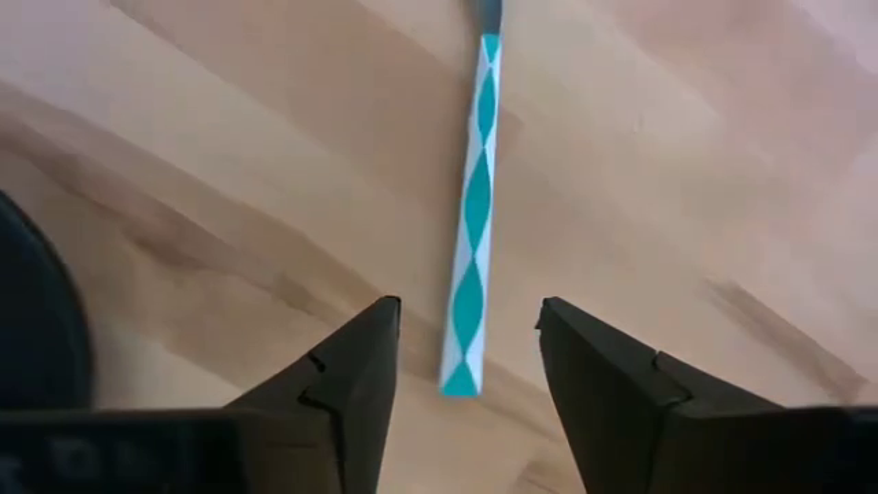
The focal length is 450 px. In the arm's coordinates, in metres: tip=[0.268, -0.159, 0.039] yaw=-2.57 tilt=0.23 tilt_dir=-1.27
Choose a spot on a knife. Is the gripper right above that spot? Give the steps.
Knife: pixel (472, 218)
Spot straight below the gripper: (457, 283)
Gap right in the image ~ 0.005 m
Gap up in the image ~ 0.022 m
Image right, in the arm's axes = (cos(yaw), sin(yaw)) = (cos(-2.57), sin(-2.57)) = (-0.841, -0.541)
Image up, in the arm's axes = (-sin(yaw), cos(yaw)) = (0.541, -0.841)
Move = gap right * image right + gap up * image up = 0.005 * (-0.841, -0.541) + 0.022 * (0.541, -0.841) = (0.008, -0.021) m
Target = tip + move = (0.268, -0.159) + (0.008, -0.021) = (0.276, -0.180) m
Length of the move = sqrt(0.008**2 + (-0.021)**2) = 0.022 m
Lined up (within 0.02 m)? 0.022 >= 0.02, so no
